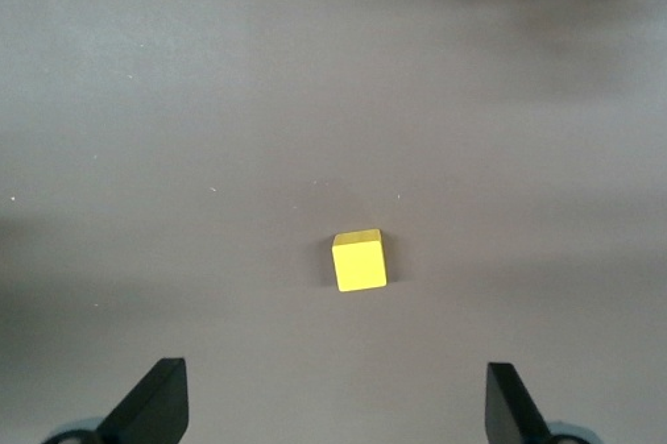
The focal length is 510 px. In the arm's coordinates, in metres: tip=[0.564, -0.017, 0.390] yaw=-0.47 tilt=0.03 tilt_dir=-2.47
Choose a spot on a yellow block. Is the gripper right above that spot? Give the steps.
Yellow block: pixel (359, 252)
Going straight down, the gripper lands at: (366, 191)
Error right in the image ~ -0.006 m
Error up in the image ~ -0.054 m
Image right, in the arm's axes = (cos(yaw), sin(yaw)) = (cos(-0.47), sin(-0.47)) = (0.892, -0.453)
Image up, in the arm's axes = (-sin(yaw), cos(yaw)) = (0.453, 0.892)
Move = error right * image right + error up * image up = -0.006 * (0.892, -0.453) + (-0.054) * (0.453, 0.892) = (-0.030, -0.045) m
New position = tip + move = (0.564, -0.017) + (-0.030, -0.045) = (0.534, -0.062) m
Length of the move = sqrt((-0.030)**2 + (-0.045)**2) = 0.054 m
Lined up (within 0.02 m)? 0.054 >= 0.02, so no
